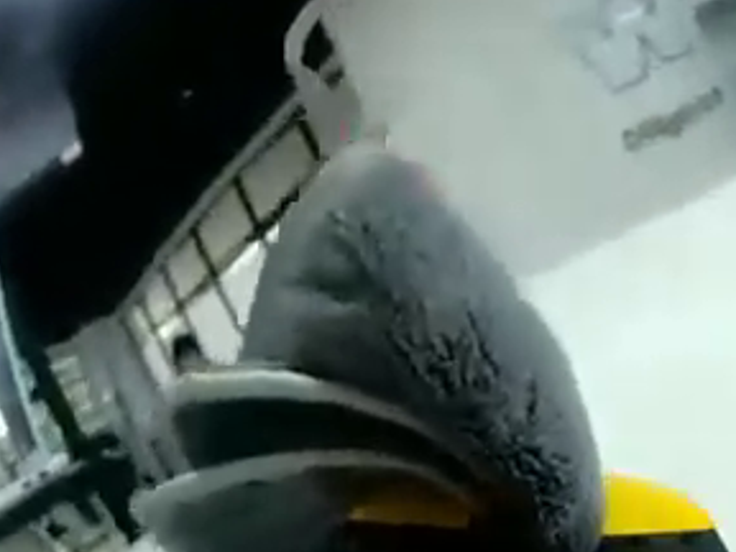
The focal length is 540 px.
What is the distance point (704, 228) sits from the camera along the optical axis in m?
0.551

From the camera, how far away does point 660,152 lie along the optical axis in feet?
7.471

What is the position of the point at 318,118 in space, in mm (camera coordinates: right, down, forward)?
(-422, -1197, 4095)

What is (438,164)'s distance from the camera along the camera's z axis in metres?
2.859

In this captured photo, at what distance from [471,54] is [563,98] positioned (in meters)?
0.552

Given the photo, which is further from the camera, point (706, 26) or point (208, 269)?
point (208, 269)

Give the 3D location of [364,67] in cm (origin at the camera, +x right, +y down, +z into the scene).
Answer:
(-6.1, -117.8, 295.4)

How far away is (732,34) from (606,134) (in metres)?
0.807

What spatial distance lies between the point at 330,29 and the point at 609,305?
2.961 metres

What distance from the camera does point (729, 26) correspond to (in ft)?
6.094

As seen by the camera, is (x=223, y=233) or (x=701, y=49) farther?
(x=223, y=233)

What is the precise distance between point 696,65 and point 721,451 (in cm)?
253.3

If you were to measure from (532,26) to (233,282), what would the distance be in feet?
12.145

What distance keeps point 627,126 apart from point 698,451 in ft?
8.353

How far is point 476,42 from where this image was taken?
2.617m

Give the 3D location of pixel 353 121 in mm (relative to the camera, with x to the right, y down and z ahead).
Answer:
(-132, -1128, 3910)

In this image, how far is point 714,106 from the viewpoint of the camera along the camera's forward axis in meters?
2.047

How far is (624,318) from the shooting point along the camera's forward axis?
424 millimetres

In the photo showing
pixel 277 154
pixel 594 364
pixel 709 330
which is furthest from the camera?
pixel 277 154

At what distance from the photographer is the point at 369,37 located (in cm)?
289.6

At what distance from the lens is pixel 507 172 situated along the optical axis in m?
2.697

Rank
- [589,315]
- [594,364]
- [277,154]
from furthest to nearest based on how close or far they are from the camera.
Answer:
[277,154] → [589,315] → [594,364]
